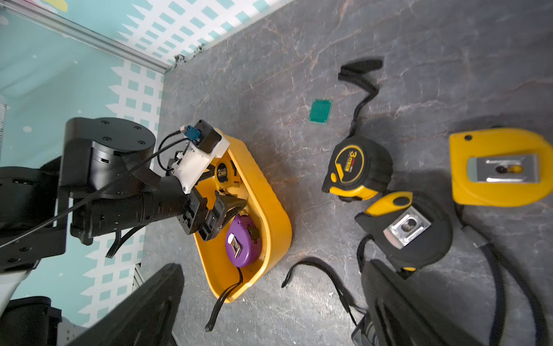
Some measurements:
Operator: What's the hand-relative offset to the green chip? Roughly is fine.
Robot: 3 inches right; 2 inches up; 9 inches forward
